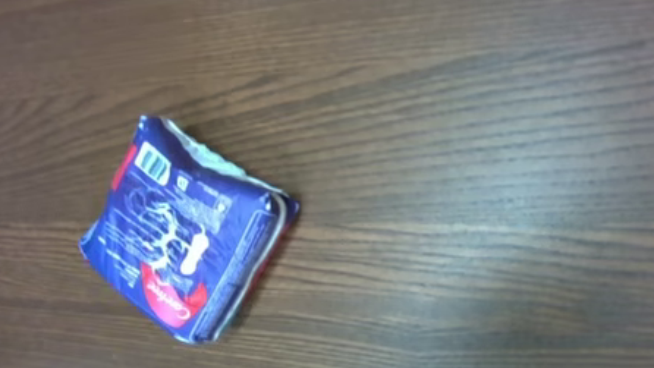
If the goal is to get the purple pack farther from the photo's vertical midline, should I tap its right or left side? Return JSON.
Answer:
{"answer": "right"}
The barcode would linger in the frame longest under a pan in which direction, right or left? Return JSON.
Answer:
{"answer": "left"}
